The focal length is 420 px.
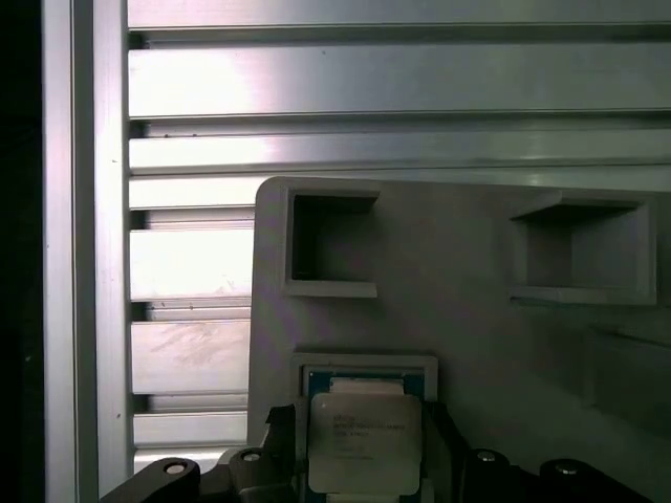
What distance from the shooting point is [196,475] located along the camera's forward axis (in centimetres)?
10.0

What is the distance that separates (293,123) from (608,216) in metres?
0.131

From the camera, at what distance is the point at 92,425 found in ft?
0.584

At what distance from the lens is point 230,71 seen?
0.183 meters

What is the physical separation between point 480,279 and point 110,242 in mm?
160

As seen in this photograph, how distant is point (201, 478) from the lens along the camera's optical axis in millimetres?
104

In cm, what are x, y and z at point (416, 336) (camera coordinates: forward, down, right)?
(17.5, 3.4, 3.5)

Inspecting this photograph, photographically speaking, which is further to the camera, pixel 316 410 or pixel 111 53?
pixel 111 53

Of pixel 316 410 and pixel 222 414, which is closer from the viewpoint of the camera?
pixel 316 410

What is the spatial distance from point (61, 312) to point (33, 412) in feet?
0.161

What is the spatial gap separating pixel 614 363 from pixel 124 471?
20.8cm

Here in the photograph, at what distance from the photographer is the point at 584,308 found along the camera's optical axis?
176 mm

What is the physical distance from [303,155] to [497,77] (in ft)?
0.307

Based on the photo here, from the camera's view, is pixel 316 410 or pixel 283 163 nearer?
pixel 316 410

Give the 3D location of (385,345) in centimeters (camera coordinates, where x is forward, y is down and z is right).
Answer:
(17.4, 3.7, 2.2)

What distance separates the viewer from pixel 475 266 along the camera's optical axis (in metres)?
0.176

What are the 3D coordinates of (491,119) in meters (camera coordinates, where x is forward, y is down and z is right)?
(0.185, -0.061, 0.070)

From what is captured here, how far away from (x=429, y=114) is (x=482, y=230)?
2.21 inches

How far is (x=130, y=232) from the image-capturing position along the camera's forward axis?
18.1 cm

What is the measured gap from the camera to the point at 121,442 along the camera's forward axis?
0.178 m

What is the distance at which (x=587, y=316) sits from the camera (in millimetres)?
176
